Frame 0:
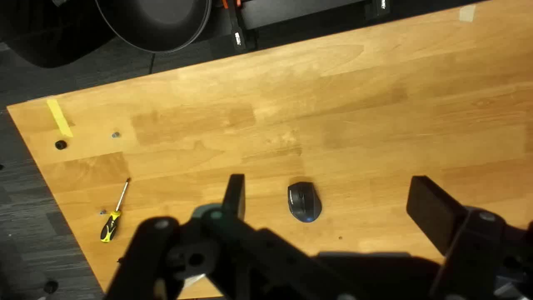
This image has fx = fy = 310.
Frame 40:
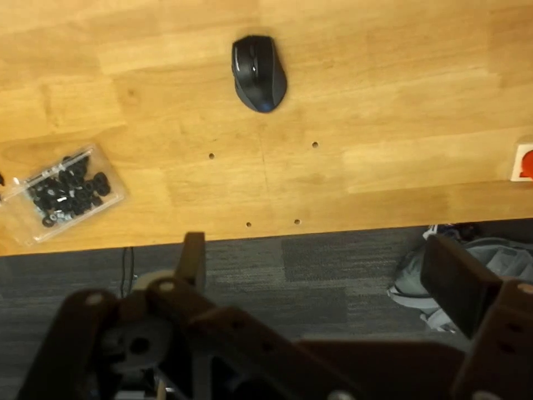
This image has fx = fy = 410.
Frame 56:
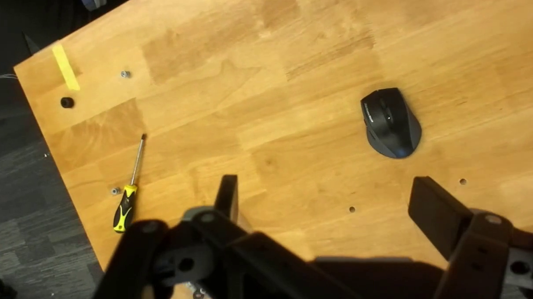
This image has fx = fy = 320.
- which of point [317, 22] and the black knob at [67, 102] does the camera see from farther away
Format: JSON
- {"result": "black knob at [67, 102]"}
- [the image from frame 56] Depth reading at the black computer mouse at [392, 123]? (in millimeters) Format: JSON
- {"result_mm": 447}
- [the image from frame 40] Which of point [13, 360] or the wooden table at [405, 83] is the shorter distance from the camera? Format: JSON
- {"result": "wooden table at [405, 83]"}
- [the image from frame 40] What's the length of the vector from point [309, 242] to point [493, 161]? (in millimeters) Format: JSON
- {"result_mm": 959}
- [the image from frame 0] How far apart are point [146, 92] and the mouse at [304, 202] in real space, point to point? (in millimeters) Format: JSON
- {"result_mm": 406}
